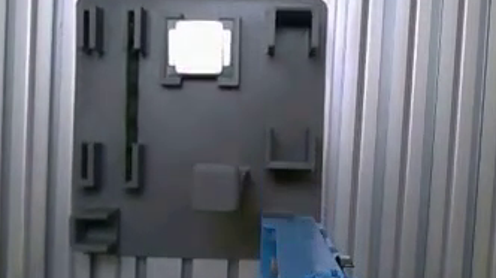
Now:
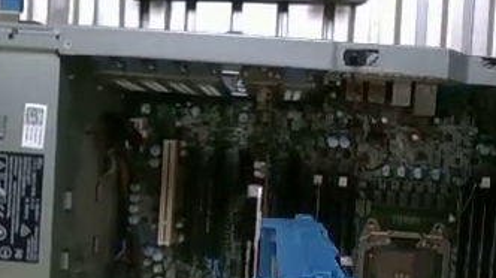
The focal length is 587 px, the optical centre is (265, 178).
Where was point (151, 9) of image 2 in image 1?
[101, 266]
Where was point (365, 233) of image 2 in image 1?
out of view
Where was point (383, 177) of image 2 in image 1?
out of view
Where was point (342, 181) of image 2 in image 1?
out of view
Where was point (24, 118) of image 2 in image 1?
out of view
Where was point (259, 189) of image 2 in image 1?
out of view
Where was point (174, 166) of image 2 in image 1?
out of view
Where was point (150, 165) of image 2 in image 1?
out of view
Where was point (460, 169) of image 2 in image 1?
out of view
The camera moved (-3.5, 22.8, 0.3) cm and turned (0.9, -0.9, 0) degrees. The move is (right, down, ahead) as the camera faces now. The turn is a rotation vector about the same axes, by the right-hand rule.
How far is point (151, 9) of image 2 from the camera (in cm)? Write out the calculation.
Match in image 1: (101, 266)
Lens distortion: small
With the camera's turn undone = (101, 266) rotated by (-0.9, 0.9, 0) degrees = (111, 275)
Parallax in y = 275 - 9 = 266 px
Pixels from centre = 275 - 178 = 97 px
Depth = (focal length × move down - pixels from centre × move ahead) / parallax = (587 × 22.8 - 97 × 0.3) / 266 = (13383.6 - 29.1) / 266 = 13354.5 / 266 = 50.2 cm
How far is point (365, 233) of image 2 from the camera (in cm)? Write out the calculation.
Match in image 1: out of view, so can't triangulate
Depth by eye ≈ 48.4 cm
